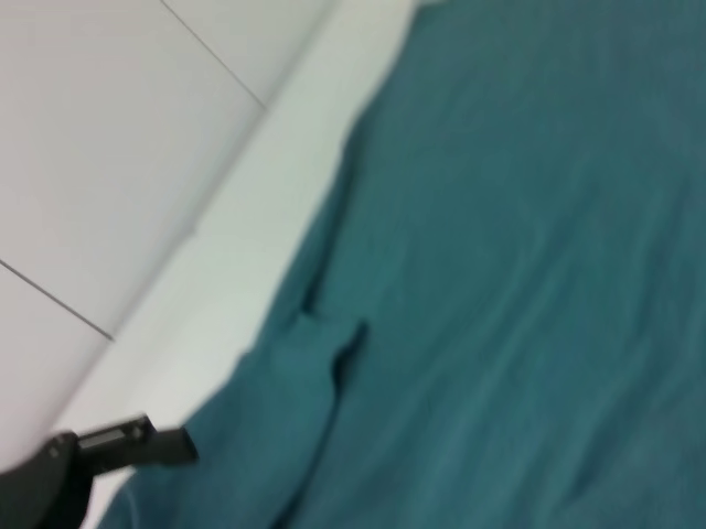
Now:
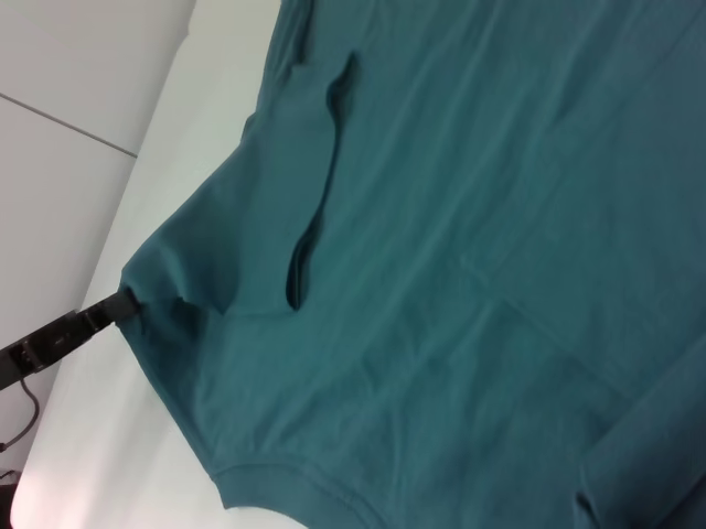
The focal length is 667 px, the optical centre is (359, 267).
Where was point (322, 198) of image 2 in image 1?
[305, 471]
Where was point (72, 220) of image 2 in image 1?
[23, 394]
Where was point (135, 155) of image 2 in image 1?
[111, 338]
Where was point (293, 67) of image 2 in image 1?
[300, 315]
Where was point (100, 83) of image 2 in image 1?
[97, 262]
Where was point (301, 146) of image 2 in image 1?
[293, 402]
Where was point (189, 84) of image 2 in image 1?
[185, 284]
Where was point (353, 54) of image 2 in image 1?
[364, 324]
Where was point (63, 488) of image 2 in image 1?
out of view
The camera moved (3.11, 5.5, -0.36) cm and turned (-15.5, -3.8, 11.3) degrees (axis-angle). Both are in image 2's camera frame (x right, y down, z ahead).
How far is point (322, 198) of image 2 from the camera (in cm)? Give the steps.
Same point in image 1: (305, 471)
Lens distortion: small
Corrected for the turn = (305, 471) rotated by (15.5, 3.8, -11.3) degrees = (373, 287)
Shift in y = 287 - 198 = 89 px
Pixels from centre = 287 - 267 = 20 px
Depth = (focal length * move down - pixels from centre * move ahead) / shift = (667 * 5.5 - 20 * (-0.36)) / 89 = (3668.5 - (-7.2)) / 89 = 3675.7 / 89 = 41.3 cm
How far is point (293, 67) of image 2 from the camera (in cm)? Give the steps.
Same point in image 1: (300, 315)
Lens distortion: small
Corrected for the turn = (300, 315) rotated by (15.5, 3.8, -11.3) degrees = (336, 140)
Shift in y = 140 - 67 = 73 px
Pixels from centre = 140 - 267 = -127 px
Depth = (focal length * move down - pixels from centre * move ahead) / shift = (667 * 5.5 - (-127) * (-0.36)) / 73 = (3668.5 - 45.72) / 73 = 3622.78 / 73 = 49.6 cm
